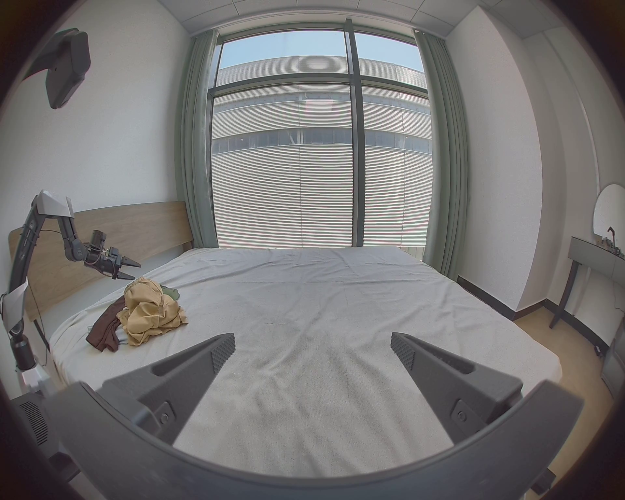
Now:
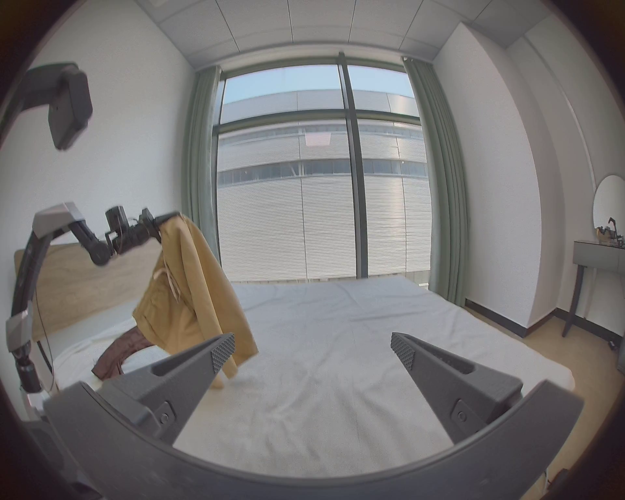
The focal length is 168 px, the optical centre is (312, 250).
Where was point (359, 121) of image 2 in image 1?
[364, 90]
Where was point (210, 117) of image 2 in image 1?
[205, 80]
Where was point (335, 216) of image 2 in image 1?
[333, 187]
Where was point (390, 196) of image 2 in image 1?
[391, 170]
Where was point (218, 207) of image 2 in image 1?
[214, 173]
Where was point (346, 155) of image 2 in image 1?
[348, 125]
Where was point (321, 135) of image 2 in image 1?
[323, 103]
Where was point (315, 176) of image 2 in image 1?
[315, 145]
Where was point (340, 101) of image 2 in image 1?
[345, 69]
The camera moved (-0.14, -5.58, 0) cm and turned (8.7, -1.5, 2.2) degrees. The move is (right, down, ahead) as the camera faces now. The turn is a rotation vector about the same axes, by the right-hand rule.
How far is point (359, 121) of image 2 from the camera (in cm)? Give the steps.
In image 1: (364, 90)
Lens distortion: too large to triangulate
Depth by eye ~ 143.3 cm
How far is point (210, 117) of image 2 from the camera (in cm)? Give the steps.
In image 1: (205, 80)
Lens distortion: too large to triangulate
Depth by eye ~ 129.2 cm
